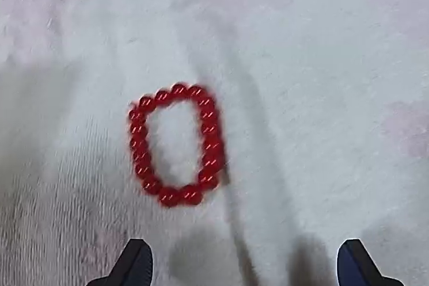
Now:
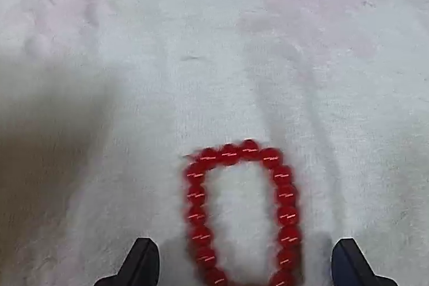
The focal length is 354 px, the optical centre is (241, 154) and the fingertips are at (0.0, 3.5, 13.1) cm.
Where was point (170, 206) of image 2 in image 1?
[119, 144]
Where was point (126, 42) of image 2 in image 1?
[84, 40]
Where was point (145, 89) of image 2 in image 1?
[100, 69]
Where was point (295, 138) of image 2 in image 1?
[218, 76]
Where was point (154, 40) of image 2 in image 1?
[106, 34]
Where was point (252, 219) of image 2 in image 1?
[184, 140]
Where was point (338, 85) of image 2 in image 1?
[258, 32]
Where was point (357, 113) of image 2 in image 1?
[276, 49]
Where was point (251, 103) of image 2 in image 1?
[183, 61]
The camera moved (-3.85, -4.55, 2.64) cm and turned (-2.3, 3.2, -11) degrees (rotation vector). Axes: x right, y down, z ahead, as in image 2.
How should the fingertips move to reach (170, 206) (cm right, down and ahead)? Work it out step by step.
Match in image 1: (119, 144)
Lens distortion: small
Without the rotation = (119, 144) rotated by (2.3, -3.2, 11) degrees = (102, 104)
Parallax in y = 104 - 206 = -102 px
Pixels from centre = 104 - 154 = -50 px
Depth = (focal length * move down - pixels from centre * move ahead) / parallax = (354 * (-4.55) - (-50) * 2.64) / (-102) = (-1610.7 - (-132)) / (-102) = -1478.7 / (-102) = 14.5 cm
Right of the camera = (x - centre x) * depth / focal length = (170 - 241) * 14.5 / 354 = -2.9 cm
Down from the camera = (y - centre y) * depth / focal length = (206 - 154) * 14.5 / 354 = 2.1 cm
From the fingertips = (right, down, depth) - fingertips = (-2.9, 2.1, 14.5) - (0.0, 3.5, 13.1) = (-2.9, -1.4, 1.4) cm
Would the fingertips close on that exact spot? no
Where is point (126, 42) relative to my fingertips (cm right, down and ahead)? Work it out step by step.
Match in image 1: (84, 40)
Lens distortion: too large to triangulate
Depth: about 18.1 cm
Right of the camera: about -6.4 cm
Down from the camera: about -6.2 cm
From the fingertips = (right, down, depth) - fingertips = (-6.4, -6.2, 18.1) - (0.0, 3.5, 13.1) = (-6.4, -9.7, 5.0) cm
Would the fingertips close on that exact spot? no
